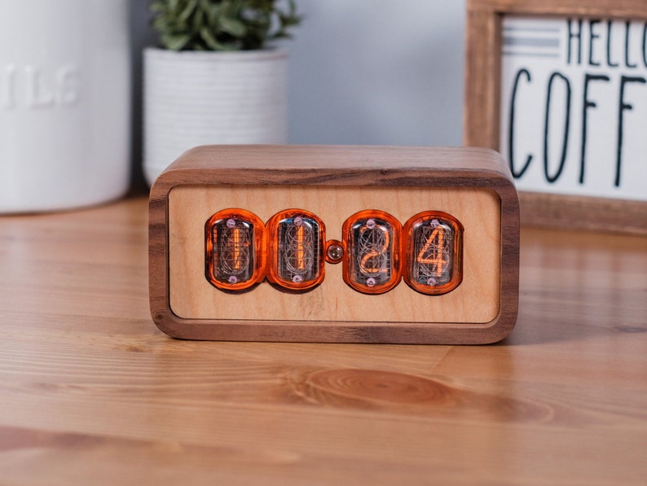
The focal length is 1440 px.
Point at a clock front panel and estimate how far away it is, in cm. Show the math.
Location: (335, 254)
Edge pixels: (169, 251), (499, 256)
Span in pixels = √((499 - 169)² + (256 - 251)²) = 330 px
True span ≈ 14.7 cm
Depth = focal length · true span / span in pixels = 1440 · 14.7 / 330 = 64.1 cm
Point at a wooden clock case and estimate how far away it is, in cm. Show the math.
Location: (335, 203)
Edge pixels: (149, 243), (517, 243)
Span in pixels = 517 - 149 = 368 px
True span ≈ 16.3 cm
Depth = focal length · true span / span in pixels = 1440 · 16.3 / 368 = 63.8 cm
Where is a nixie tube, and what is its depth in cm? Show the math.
Location: (371, 251)
Edge pixels: (371, 210), (372, 293)
Span in pixels = √((372 - 371)² + (293 - 210)²) = 83 px
True span ≈ 3.7 cm
Depth = focal length · true span / span in pixels = 1440 · 3.7 / 83 = 64.2 cm
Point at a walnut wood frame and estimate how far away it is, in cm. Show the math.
Location: (335, 175)
Edge pixels: (149, 230), (517, 230)
Span in pixels = 517 - 149 = 368 px
True span ≈ 16.3 cm
Depth = focal length · true span / span in pixels = 1440 · 16.3 / 368 = 63.8 cm
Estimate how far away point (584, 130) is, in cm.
85.7
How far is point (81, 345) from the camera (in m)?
0.65
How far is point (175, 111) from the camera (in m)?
0.94
